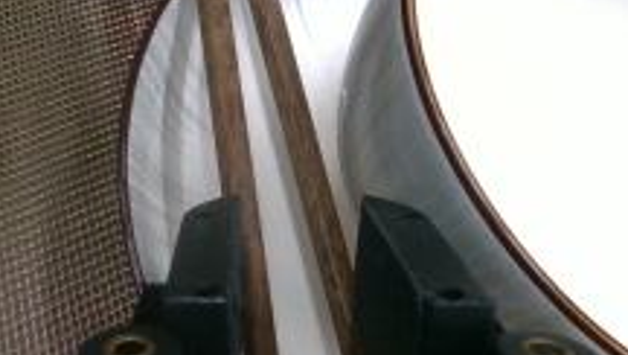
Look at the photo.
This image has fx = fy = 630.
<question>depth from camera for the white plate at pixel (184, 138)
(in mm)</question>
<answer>It's roughly 141 mm from the lens.</answer>
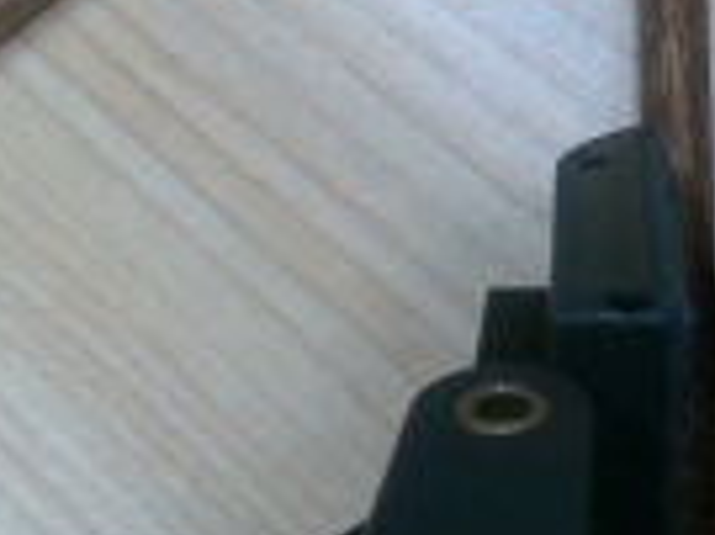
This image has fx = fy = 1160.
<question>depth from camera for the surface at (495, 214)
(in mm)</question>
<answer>It's roughly 115 mm from the lens.</answer>
